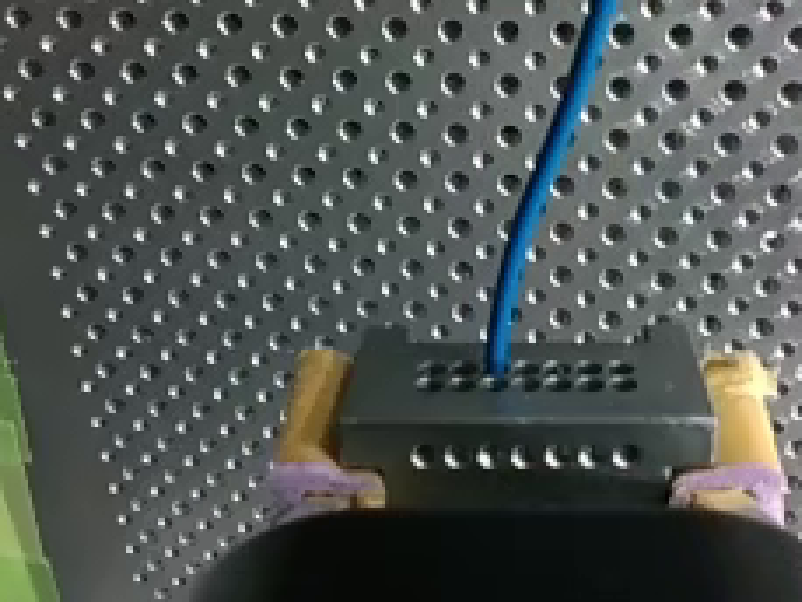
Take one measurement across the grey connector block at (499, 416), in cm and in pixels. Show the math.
Physical size ≈ 4.0 cm
Edges: (341, 416), (712, 416)
Size in pixels = 712 - 341 = 371 px
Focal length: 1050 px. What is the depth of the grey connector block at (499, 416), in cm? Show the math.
Distance = focal length · physical size / size in pixels = 1050 · 4.0 / 371 = 11.3 cm
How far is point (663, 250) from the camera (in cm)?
40.5
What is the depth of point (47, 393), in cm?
47.7
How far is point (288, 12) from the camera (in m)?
0.375
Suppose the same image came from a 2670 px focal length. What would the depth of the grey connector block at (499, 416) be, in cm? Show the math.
Distance = focal length · physical size / size in pixels = 2670 · 4.0 / 371 = 28.8 cm
